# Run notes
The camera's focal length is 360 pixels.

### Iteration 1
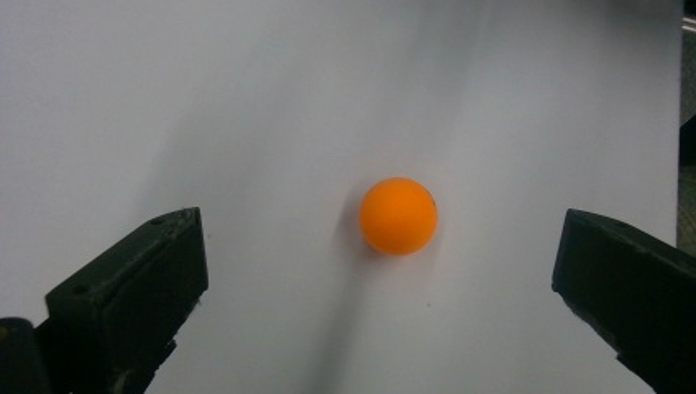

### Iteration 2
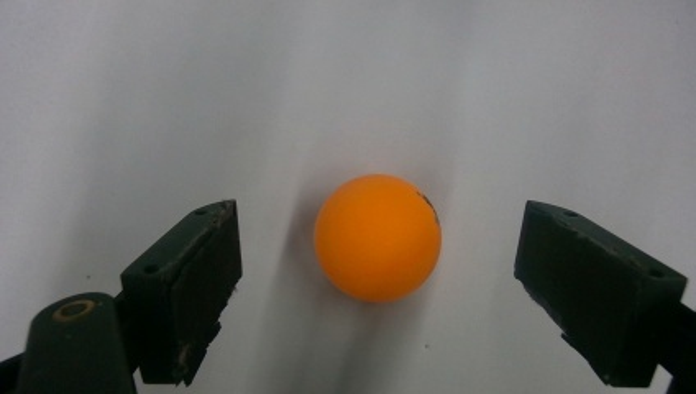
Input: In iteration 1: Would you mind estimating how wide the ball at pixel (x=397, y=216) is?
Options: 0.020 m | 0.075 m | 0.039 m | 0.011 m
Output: 0.039 m
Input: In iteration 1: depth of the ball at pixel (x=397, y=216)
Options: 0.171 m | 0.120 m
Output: 0.171 m
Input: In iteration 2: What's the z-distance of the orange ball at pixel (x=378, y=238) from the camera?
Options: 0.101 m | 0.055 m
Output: 0.101 m
